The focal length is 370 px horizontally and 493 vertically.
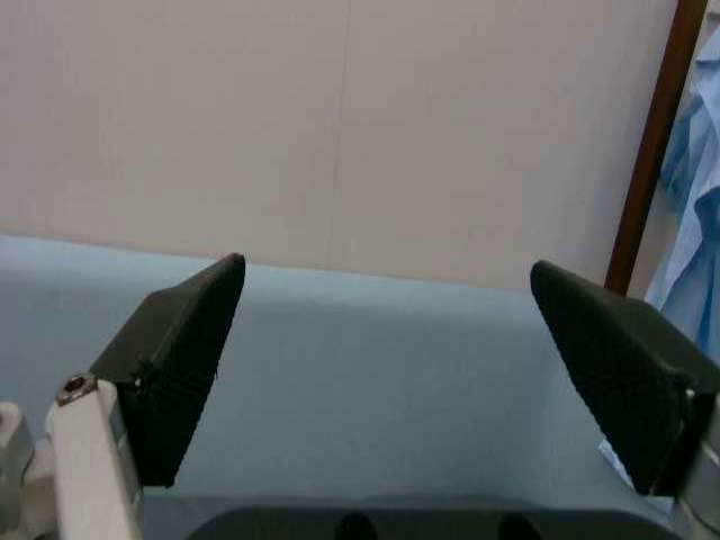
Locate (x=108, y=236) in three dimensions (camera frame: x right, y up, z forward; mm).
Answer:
(-519, 55, 753)

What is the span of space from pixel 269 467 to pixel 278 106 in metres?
0.60

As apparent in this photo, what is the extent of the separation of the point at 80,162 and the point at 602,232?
3.873 ft

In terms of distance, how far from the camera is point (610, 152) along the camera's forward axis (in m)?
0.86

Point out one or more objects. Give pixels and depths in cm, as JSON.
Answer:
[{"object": "pale backrest", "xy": [338, 370], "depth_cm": 80.6}]

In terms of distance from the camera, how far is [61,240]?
743 millimetres

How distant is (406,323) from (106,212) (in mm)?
654

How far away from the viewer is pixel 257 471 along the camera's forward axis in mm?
828

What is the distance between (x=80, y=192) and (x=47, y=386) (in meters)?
0.30

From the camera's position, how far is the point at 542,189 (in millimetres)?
859

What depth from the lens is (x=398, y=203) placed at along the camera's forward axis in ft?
2.69

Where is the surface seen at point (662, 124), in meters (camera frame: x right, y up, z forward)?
(0.699, 0.254, 0.826)

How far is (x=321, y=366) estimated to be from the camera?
800 millimetres

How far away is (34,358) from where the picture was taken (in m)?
0.72

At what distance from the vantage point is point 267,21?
2.353 feet
